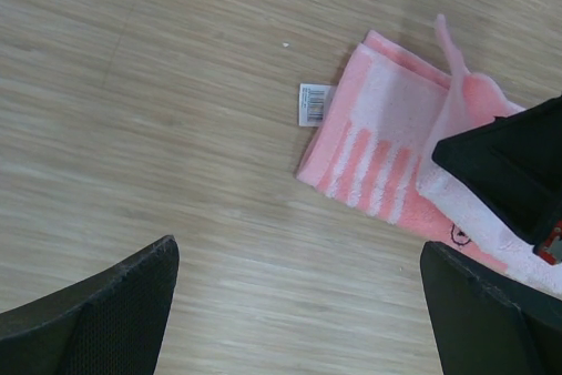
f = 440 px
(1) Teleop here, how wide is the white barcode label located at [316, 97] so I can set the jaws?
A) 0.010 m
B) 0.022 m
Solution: B
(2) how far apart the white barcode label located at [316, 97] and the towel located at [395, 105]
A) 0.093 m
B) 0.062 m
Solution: B
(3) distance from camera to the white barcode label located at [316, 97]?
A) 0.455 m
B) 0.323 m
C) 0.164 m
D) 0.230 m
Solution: B
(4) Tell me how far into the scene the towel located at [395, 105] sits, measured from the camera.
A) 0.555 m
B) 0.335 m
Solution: B
